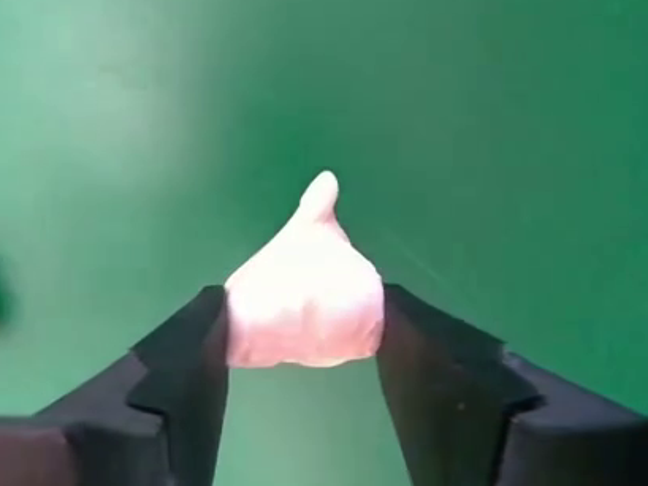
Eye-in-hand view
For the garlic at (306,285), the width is 2.6 cm.
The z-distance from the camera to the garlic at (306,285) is 9.7 cm.
